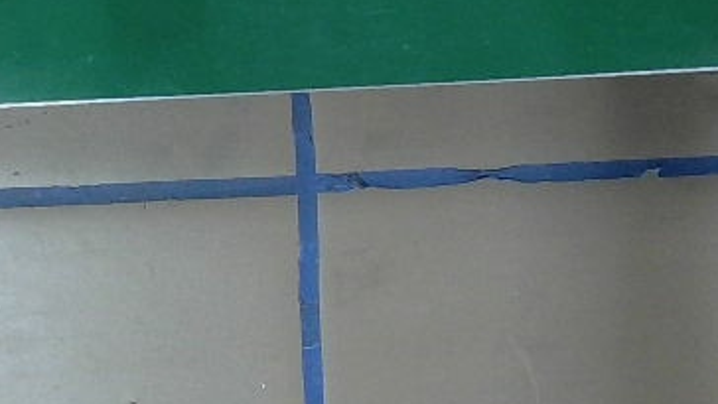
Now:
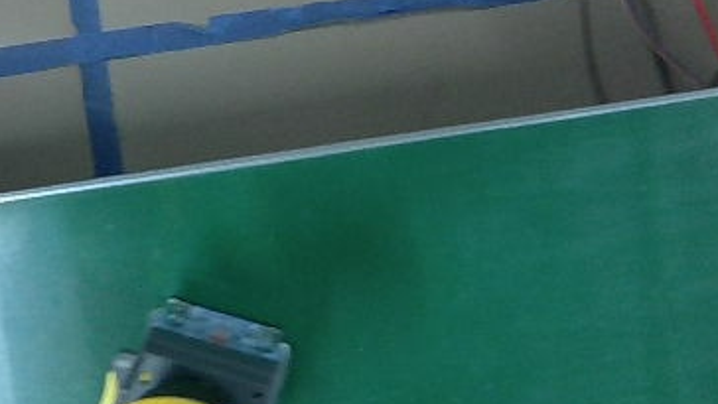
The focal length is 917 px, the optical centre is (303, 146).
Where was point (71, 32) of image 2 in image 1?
out of view
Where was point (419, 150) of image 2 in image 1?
out of view
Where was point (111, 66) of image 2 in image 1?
out of view
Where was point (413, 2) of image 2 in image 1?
out of view
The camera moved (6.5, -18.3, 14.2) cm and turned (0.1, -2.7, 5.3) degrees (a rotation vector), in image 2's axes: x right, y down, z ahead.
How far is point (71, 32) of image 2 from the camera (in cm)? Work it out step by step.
In image 1: out of view, so can't triangulate
Depth by eye: about 31.5 cm
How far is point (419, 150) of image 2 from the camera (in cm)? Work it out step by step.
In image 1: out of view, so can't triangulate
Depth by eye: about 24.4 cm
